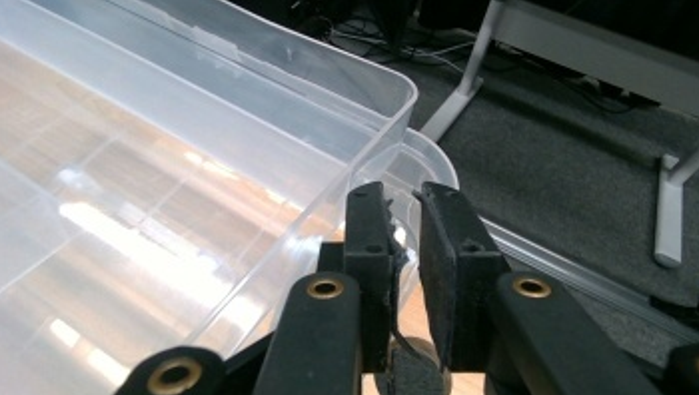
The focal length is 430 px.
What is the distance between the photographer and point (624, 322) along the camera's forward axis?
103.0 cm

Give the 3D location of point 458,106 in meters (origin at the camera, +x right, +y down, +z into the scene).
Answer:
(0.375, -0.313, 1.473)

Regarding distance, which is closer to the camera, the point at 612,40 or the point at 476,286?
the point at 476,286

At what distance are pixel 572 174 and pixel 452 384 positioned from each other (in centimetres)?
129.2

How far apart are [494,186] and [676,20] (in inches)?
32.16

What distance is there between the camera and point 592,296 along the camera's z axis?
1.069m

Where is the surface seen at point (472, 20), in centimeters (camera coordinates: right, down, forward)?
(49.8, -71.6, 171.7)

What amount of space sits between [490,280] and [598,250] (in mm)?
1300

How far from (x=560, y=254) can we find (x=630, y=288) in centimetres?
19.3

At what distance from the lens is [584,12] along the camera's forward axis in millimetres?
1414

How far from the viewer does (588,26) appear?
1.235m

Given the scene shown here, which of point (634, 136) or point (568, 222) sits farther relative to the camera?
point (634, 136)

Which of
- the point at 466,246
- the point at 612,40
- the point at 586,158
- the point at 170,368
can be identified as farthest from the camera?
the point at 586,158

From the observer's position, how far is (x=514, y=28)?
1326 mm

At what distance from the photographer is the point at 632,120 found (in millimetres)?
1591

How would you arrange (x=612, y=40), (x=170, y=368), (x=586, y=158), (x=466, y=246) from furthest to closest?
(x=586, y=158), (x=612, y=40), (x=466, y=246), (x=170, y=368)

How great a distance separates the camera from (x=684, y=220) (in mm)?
1290

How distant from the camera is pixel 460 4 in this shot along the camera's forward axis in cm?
168.6

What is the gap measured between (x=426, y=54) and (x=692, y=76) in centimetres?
87.1

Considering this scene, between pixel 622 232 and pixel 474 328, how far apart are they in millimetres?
1393

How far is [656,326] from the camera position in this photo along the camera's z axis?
102.6cm

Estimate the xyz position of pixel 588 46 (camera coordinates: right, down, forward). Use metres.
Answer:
(0.713, -0.451, 1.252)

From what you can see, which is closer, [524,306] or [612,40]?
[524,306]
